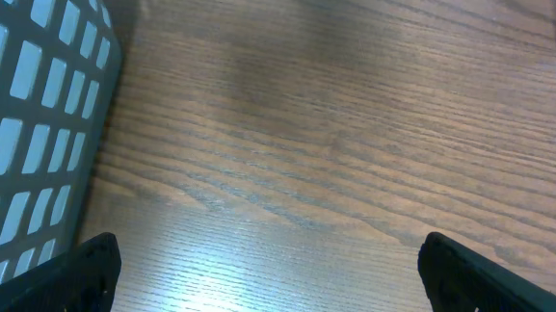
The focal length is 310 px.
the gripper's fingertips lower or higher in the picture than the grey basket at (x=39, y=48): lower
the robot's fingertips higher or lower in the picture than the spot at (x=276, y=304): higher
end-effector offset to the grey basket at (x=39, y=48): left: 10.9 centimetres; up: 4.6 centimetres; forward: 8.2 centimetres
